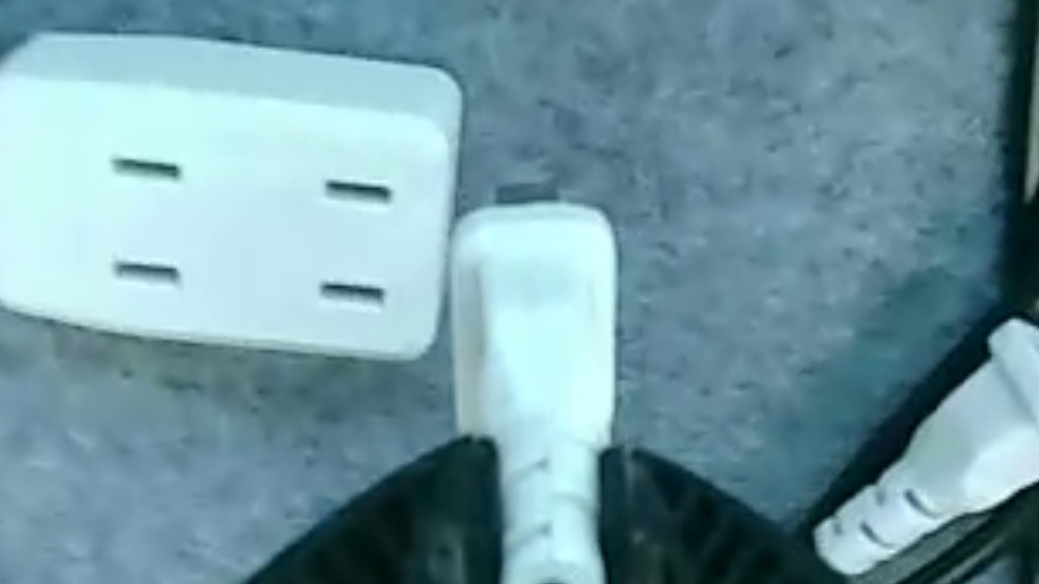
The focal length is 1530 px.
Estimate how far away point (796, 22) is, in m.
0.171
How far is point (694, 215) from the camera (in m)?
0.180
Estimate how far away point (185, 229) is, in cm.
16.1
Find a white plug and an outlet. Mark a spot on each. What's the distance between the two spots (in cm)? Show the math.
White plug: pixel (541, 314), depth ≈ 13.5 cm
Outlet: pixel (198, 188), depth ≈ 15.9 cm
Gap in the image plane ≈ 3.9 cm
Depth gap = 15.9 - 13.5 = 2.4 cm
Distance = sqrt(gap in the image plane^2 + depth gap^2) = sqrt(3.9^2 + 2.4^2) = 4.6 cm
